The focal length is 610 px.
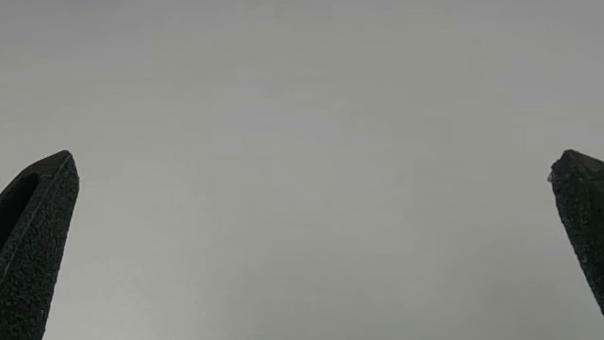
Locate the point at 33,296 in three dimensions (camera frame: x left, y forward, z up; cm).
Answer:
(4.4, 9.6, -2.1)

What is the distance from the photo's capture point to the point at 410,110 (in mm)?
322

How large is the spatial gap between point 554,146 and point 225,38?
0.654ft

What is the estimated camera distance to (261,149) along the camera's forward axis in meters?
0.30

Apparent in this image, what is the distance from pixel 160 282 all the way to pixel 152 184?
0.190 ft

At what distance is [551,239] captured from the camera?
259 millimetres

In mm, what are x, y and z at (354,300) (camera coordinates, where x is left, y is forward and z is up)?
(-20, 239, -51)

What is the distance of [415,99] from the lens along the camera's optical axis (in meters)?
0.33

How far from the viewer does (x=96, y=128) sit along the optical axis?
1.047 ft

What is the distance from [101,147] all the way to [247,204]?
8.8cm

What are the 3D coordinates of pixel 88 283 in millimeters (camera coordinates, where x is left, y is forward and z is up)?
(89, 247, -47)

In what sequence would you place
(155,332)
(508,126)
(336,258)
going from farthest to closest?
1. (508,126)
2. (336,258)
3. (155,332)

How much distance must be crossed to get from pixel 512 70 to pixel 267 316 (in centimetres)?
20.3

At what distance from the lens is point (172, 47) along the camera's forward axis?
373 mm

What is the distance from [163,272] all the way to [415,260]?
10.5cm

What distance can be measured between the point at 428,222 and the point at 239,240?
8.3 centimetres

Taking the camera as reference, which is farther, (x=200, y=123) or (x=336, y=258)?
(x=200, y=123)

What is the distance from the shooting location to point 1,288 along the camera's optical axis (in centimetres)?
8.4

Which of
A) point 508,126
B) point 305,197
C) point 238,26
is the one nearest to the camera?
point 305,197

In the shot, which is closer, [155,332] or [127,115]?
[155,332]

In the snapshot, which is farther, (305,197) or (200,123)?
(200,123)

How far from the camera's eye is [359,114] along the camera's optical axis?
0.32m

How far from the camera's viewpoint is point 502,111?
0.32m
